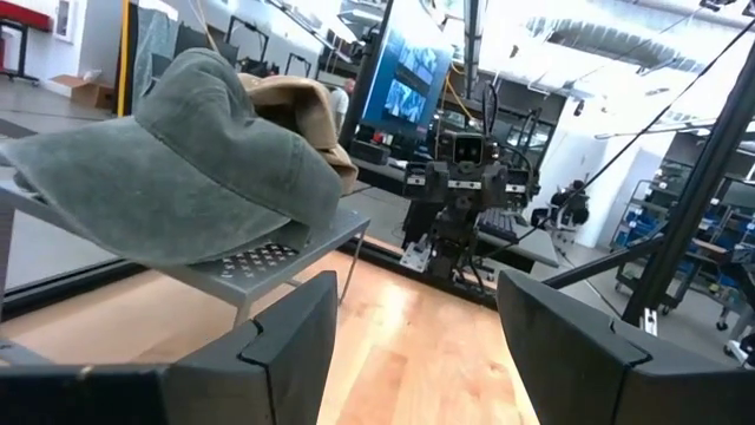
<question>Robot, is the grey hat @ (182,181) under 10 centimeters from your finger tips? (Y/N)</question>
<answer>N</answer>
